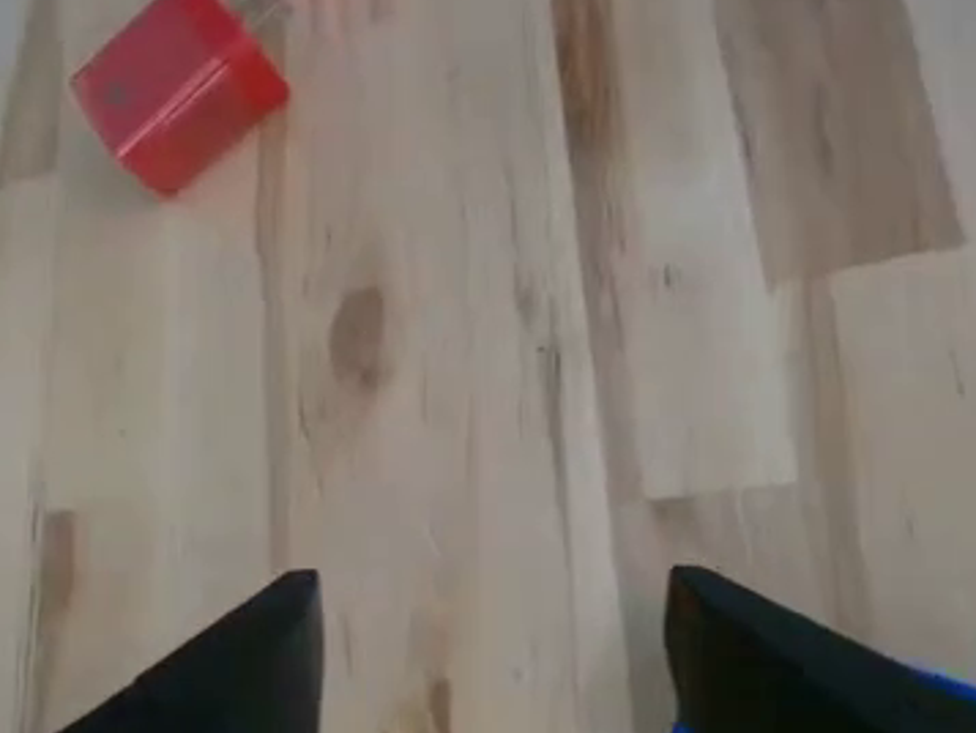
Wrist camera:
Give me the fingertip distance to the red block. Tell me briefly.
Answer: Around 0.221 m, I'd say.
